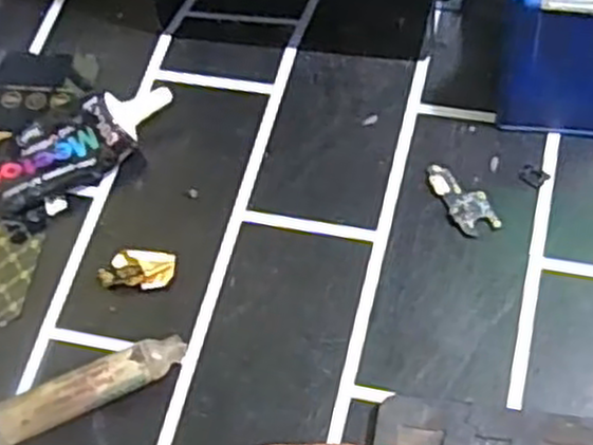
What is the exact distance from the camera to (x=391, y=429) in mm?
320

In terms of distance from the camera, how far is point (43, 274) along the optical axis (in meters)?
0.387

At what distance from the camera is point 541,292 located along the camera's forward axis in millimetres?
349

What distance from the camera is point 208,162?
40.5 cm

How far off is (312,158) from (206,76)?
82 millimetres

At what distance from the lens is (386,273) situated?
1.193ft

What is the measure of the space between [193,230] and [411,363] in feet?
0.403

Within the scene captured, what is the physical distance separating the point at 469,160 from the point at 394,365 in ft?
0.363

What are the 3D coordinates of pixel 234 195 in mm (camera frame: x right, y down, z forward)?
(-30, -13, 395)

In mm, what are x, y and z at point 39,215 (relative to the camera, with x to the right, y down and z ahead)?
(-125, -3, 400)

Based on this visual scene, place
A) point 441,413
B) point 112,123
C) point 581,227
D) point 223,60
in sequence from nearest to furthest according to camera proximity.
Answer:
point 441,413 < point 581,227 < point 112,123 < point 223,60

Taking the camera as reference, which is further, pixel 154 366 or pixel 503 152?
pixel 503 152

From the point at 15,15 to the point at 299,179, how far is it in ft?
0.701

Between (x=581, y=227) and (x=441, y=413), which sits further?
(x=581, y=227)

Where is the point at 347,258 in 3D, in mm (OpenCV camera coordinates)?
(23, 17, 369)

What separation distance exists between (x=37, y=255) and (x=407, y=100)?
19.7cm

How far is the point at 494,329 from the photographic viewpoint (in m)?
0.344

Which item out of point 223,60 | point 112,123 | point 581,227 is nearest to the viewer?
point 581,227

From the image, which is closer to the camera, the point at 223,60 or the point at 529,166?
the point at 529,166

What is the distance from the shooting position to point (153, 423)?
34.1 cm

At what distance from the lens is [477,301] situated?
351mm

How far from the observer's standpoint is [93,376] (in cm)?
33.5
